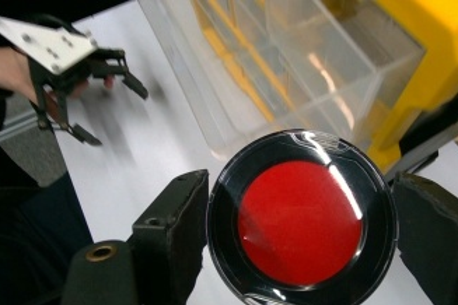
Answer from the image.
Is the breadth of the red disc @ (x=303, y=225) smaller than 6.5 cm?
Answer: Yes.
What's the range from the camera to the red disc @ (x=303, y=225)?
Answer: 8.2 cm.
